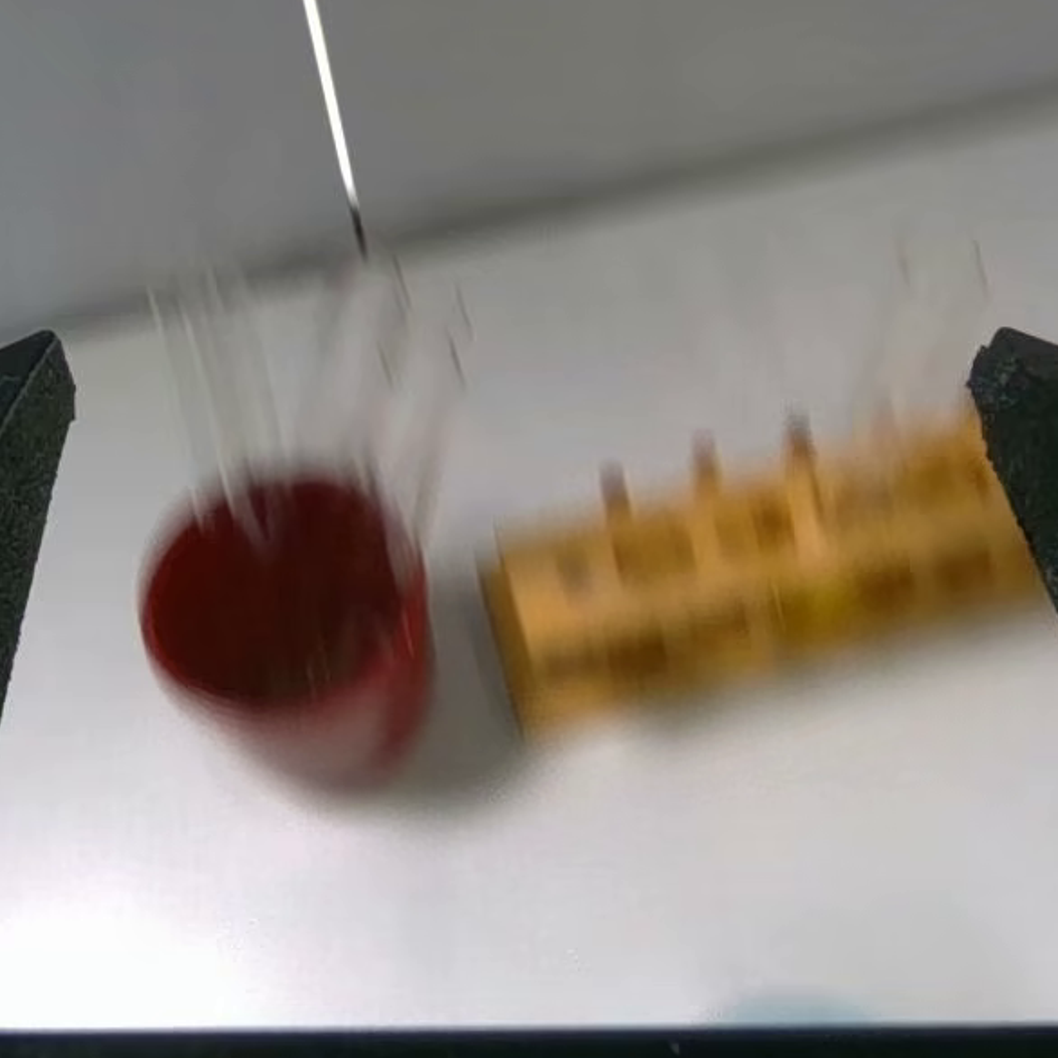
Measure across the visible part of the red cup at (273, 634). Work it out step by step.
Real span ~ 8.0 cm
Edges: (145, 645), (426, 623)
Apparent span = sqrt((426 - 145)**2 + (645 - 623)**2) = 282 px
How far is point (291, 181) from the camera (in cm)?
46.8
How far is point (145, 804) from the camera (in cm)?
39.2
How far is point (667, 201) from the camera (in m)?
0.515
